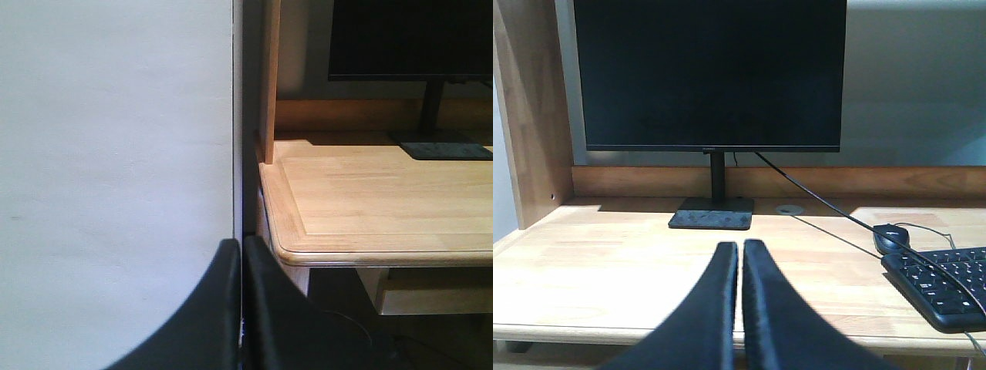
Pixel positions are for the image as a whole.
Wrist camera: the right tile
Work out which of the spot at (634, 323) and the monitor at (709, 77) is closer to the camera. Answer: the spot at (634, 323)
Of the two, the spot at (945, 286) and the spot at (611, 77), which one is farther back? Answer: the spot at (611, 77)
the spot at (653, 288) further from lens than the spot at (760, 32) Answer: no
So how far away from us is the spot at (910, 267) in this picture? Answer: 55.8 centimetres
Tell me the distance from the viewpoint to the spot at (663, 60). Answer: 76.3 centimetres
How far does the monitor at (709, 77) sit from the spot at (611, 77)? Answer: 19.9 centimetres
